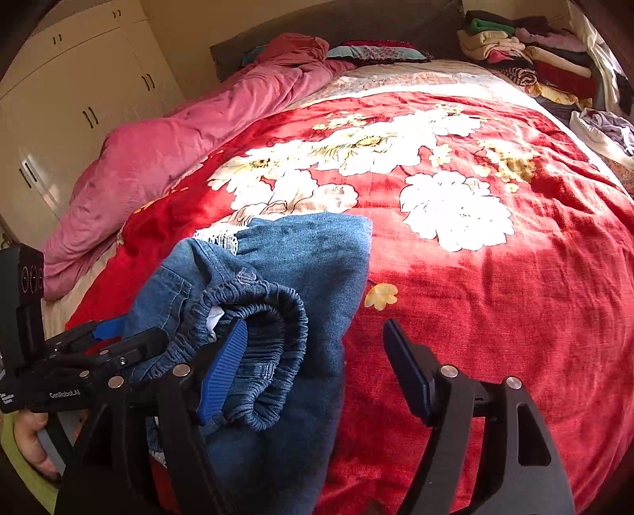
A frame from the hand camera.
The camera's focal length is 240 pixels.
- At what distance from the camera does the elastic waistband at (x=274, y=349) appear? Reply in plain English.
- Relative to the camera, the elastic waistband at (x=274, y=349) sits at a depth of 12.0 cm.
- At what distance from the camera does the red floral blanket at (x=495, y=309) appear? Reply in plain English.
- Relative to the camera, the red floral blanket at (x=495, y=309) sits at a depth of 12.6 cm.
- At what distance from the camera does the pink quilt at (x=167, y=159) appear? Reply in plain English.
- Relative to the camera, the pink quilt at (x=167, y=159) sits at a depth of 43.5 cm.
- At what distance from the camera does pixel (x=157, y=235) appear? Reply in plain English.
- Relative to the camera, pixel (x=157, y=235) sits at a depth of 31.2 cm.
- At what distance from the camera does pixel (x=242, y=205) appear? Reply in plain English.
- Relative to the camera, pixel (x=242, y=205) sits at a depth of 27.6 cm.
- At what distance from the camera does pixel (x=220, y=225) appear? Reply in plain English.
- Relative to the camera, pixel (x=220, y=225) sits at a depth of 26.8 cm.
